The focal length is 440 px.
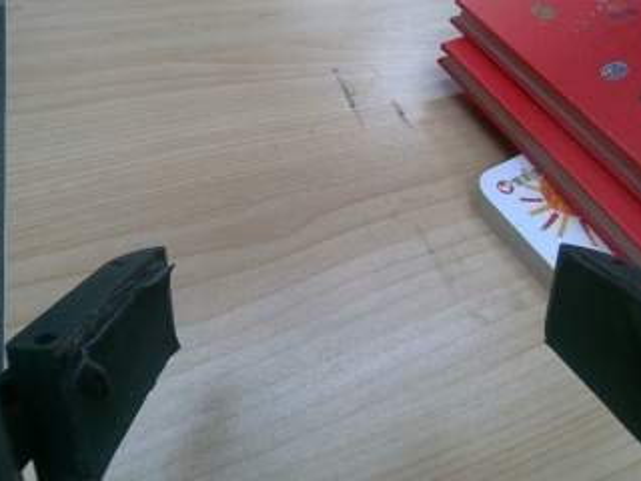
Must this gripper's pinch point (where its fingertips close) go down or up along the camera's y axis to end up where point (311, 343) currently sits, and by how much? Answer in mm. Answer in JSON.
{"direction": "down", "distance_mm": 26}

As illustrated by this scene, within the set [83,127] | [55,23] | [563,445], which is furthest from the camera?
[55,23]

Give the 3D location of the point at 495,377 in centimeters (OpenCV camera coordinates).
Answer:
(5.7, 4.5, 14.2)

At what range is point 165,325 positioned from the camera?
0.091m

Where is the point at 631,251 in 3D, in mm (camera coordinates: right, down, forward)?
(109, 4, 152)

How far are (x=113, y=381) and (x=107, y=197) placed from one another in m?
0.114

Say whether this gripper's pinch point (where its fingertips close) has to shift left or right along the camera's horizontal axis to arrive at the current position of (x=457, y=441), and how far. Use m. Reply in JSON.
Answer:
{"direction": "right", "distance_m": 0.033}

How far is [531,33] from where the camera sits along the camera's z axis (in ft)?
0.624

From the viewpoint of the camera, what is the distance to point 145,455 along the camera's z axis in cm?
12.2

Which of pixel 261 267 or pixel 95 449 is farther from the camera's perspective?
pixel 261 267

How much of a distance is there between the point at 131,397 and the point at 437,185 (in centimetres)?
14.4

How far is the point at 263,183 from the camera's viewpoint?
0.581 feet

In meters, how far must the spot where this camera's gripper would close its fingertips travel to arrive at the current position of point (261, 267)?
0.052

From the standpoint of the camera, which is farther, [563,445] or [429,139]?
[429,139]

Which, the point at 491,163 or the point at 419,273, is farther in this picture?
the point at 491,163

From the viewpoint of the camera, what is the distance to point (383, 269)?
0.526 feet

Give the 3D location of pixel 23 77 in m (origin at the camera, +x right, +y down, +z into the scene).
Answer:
(-0.139, -0.076, 0.199)

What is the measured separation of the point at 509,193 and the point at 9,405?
0.167 m

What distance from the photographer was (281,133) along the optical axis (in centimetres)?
19.3

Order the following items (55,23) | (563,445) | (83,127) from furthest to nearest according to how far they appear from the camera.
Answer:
(55,23), (83,127), (563,445)

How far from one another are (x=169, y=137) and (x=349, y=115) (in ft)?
0.267

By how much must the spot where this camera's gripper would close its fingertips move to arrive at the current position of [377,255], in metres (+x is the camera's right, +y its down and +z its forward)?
(0.013, -0.002, 0.050)

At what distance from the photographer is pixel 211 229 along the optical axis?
163 mm

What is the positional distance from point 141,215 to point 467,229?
0.127 metres

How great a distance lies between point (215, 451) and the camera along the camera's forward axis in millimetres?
124

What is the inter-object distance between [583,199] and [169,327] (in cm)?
15.2

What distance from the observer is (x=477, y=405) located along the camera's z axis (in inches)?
5.40
